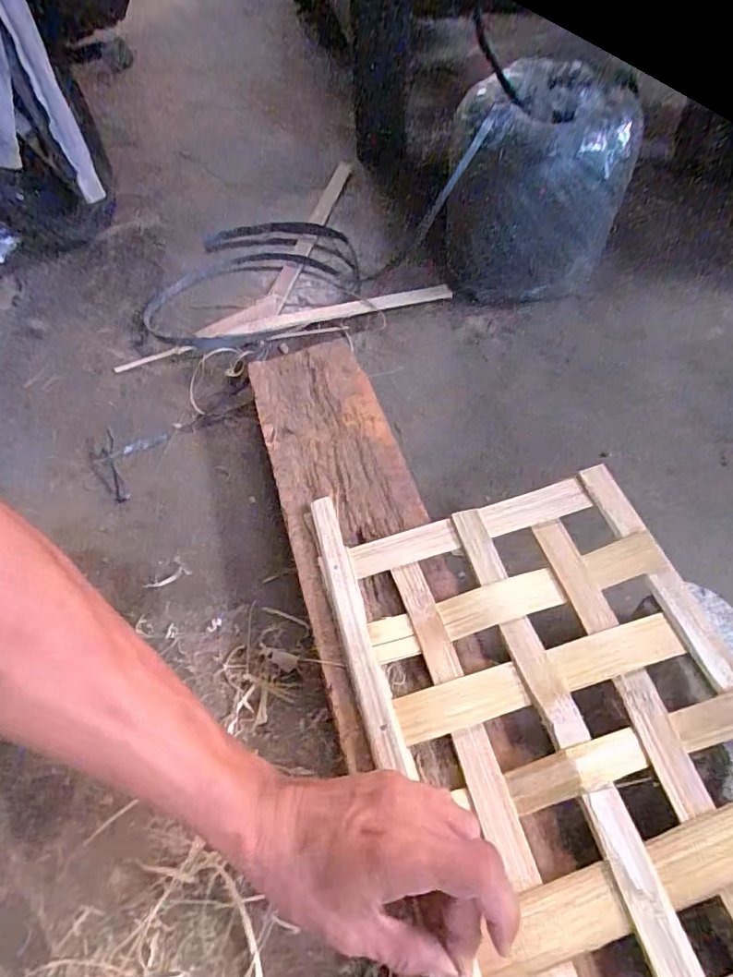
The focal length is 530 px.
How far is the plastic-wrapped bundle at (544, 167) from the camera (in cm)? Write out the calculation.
Endpoints: (542, 58), (542, 299)
True size ≈ 26.8 cm
Size in pixels = 299 − 58 = 241 px
Distance from the camera = focal length × true size / size in pixels = 530 × 26.8 / 241 = 58.9 cm
